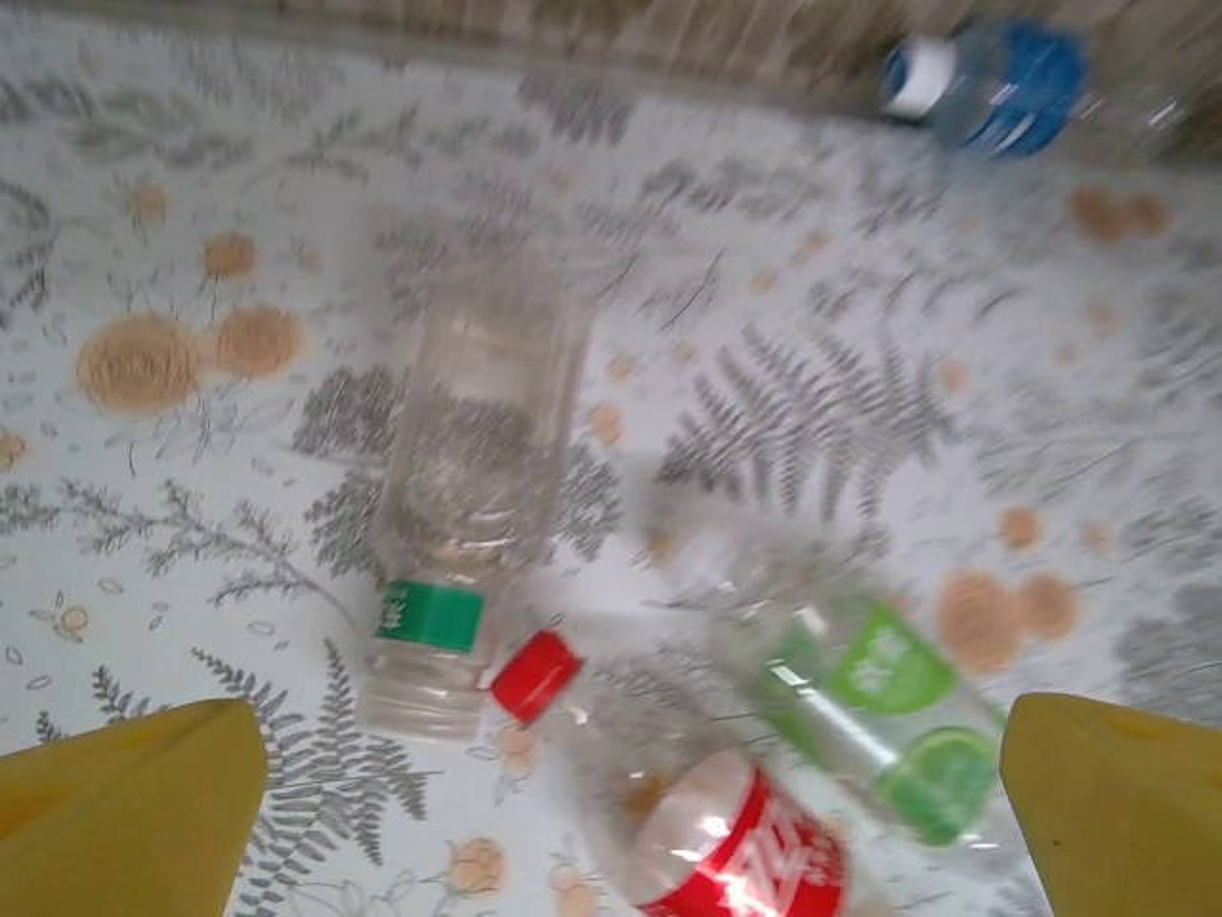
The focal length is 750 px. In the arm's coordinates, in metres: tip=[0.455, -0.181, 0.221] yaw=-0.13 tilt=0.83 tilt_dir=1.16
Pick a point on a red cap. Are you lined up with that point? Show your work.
Red cap: pixel (537, 677)
Where the gripper would land if it went straight down: (479, 725)
Offset right in the image ≈ 0.013 m
Offset up in the image ≈ 0.015 m
Image right, in the arm's axes = (cos(yaw), sin(yaw)) = (cos(-0.13), sin(-0.13)) = (0.992, -0.130)
Image up, in the arm's axes = (-sin(yaw), cos(yaw)) = (0.130, 0.992)
Move = offset right · image right + offset up · image up = 0.013 · (0.992, -0.130) + 0.015 · (0.130, 0.992) = (0.015, 0.013) m
New position = tip + move = (0.455, -0.181) + (0.015, 0.013) = (0.470, -0.168) m
Distance to move = √(0.015² + 0.013²) = 0.01985 m
Lined up (within 0.02 m)? 0.01985 < 0.02, so yes
